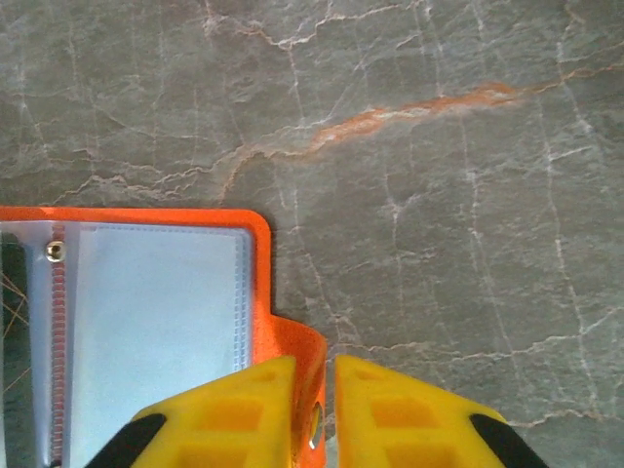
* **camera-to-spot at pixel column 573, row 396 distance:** 94 millimetres
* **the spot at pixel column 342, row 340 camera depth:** 107 millimetres
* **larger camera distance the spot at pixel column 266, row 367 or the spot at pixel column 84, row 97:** The spot at pixel column 84, row 97
